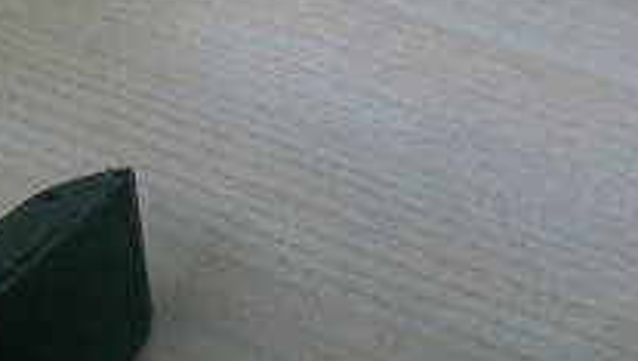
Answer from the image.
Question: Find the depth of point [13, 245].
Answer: I'd say 6.8 centimeters.

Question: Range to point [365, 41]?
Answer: About 11.7 centimeters.

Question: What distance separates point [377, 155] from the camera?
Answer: Estimated at 10.7 centimeters.

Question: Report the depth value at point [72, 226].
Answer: That's 7.1 centimeters.

